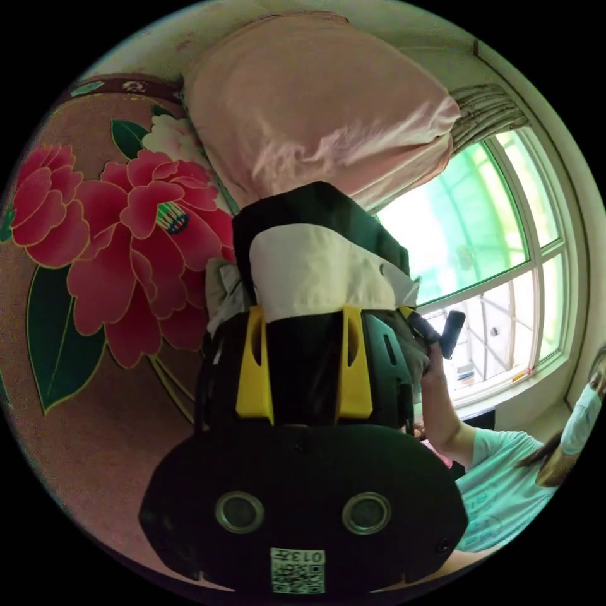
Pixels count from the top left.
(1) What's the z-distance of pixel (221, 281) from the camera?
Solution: I'd estimate 0.322 metres.
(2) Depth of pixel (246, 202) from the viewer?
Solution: It's 0.511 metres away.
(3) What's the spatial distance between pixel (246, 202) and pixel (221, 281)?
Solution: Roughly 0.354 metres in a straight line.
